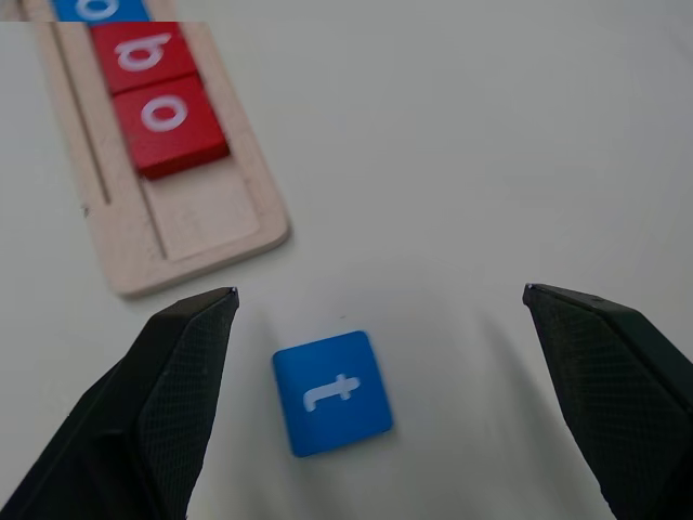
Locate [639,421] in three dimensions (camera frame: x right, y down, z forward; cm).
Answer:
(4.6, 2.5, 6.5)

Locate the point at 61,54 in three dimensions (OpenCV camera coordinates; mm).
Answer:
(-100, -73, 153)

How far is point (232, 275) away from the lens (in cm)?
13.9

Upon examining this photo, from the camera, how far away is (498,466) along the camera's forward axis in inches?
4.83

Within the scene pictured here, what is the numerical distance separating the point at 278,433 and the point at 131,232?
0.249 feet

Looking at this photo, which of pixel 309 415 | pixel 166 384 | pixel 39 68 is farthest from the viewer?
pixel 39 68

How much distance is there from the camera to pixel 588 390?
78mm

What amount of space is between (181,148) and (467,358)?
0.114 m

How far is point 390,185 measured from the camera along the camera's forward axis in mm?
160

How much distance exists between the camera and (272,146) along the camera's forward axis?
0.513 feet

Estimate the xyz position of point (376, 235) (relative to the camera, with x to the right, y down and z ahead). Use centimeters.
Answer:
(1.3, -0.8, 15.2)

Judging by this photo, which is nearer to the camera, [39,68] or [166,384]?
[166,384]

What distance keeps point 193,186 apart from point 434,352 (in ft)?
0.313

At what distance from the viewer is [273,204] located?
0.145 meters

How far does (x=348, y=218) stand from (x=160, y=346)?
0.095 m

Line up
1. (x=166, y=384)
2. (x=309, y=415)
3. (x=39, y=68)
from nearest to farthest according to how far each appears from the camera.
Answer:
(x=166, y=384), (x=309, y=415), (x=39, y=68)

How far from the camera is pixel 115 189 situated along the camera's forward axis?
0.138 m

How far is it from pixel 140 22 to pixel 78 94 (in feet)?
0.116

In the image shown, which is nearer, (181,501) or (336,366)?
(181,501)

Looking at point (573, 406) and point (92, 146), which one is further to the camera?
point (92, 146)

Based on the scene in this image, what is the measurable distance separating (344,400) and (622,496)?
64 millimetres

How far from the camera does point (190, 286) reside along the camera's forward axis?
13.5 cm

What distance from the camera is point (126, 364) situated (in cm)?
6.5
